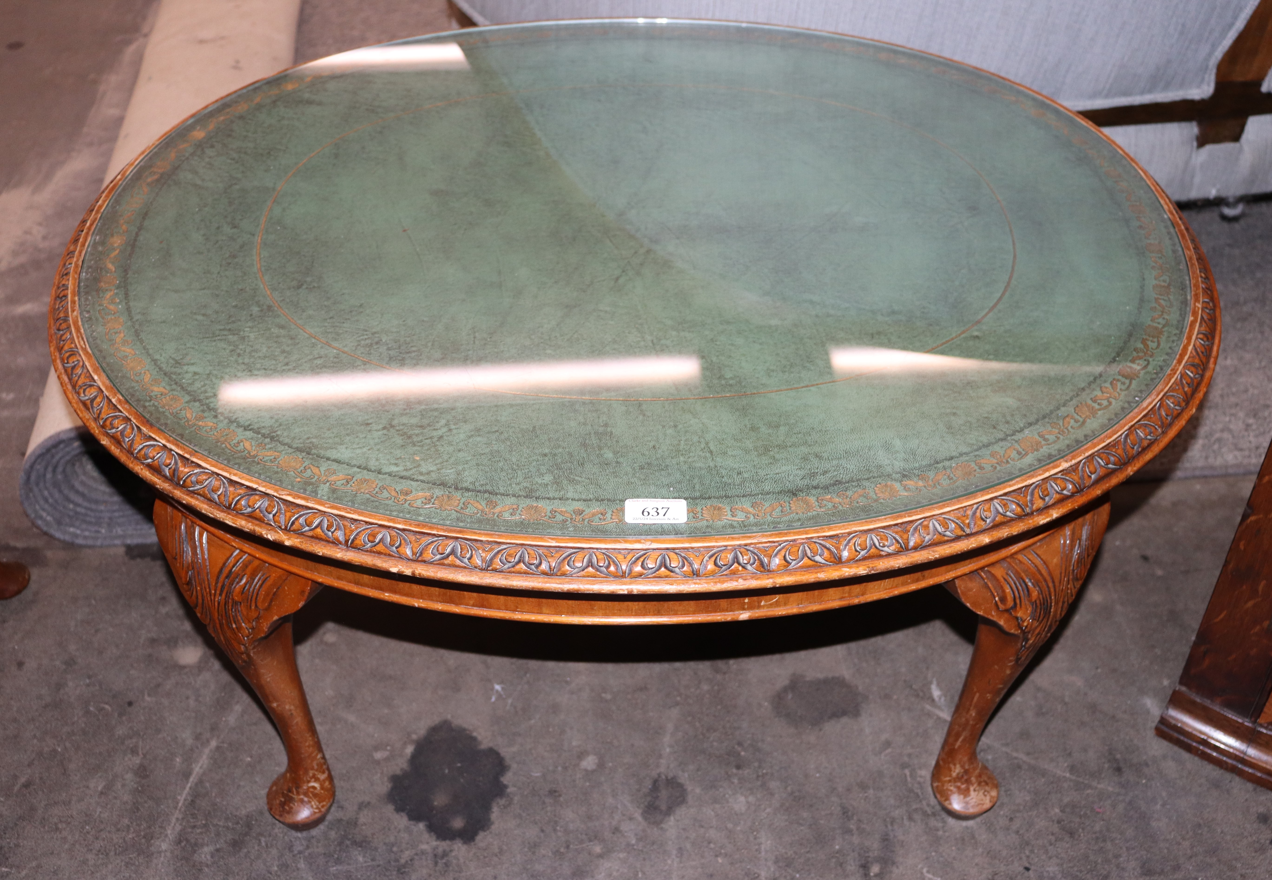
object length the oval coffee table (metres) = 1.04
viewer distance to the oval coffee table (metres) = 1.52
